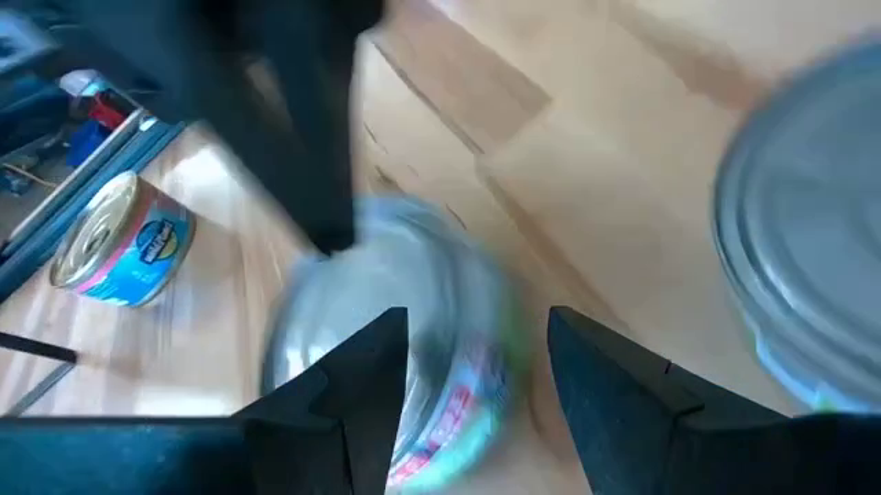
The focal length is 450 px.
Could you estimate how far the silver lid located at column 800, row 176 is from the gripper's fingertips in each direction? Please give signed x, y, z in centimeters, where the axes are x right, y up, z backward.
6.4, 3.5, 1.7
